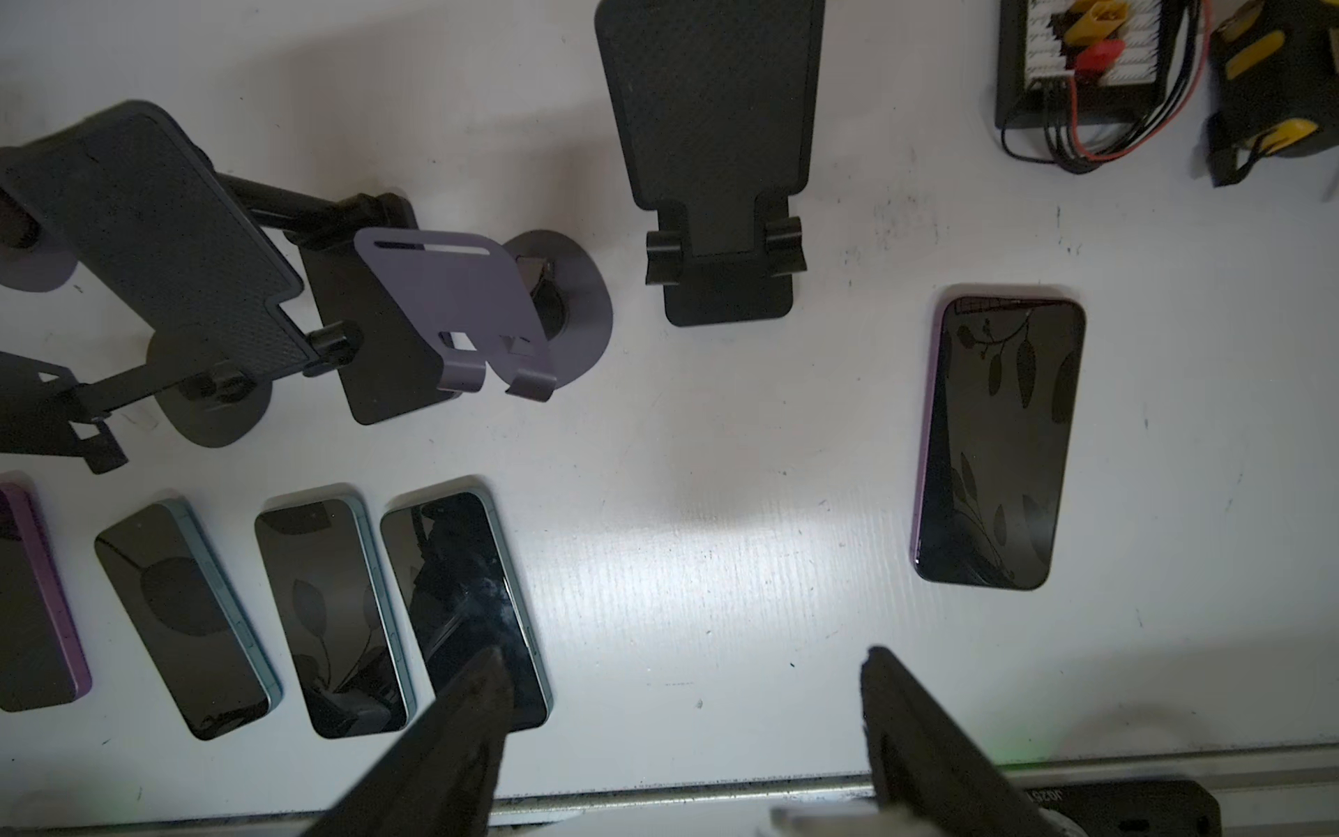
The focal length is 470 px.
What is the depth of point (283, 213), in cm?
22.2
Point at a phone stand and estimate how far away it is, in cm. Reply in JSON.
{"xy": [708, 65], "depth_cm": 14.9}
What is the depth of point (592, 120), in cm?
26.0
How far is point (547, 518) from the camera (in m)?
0.28
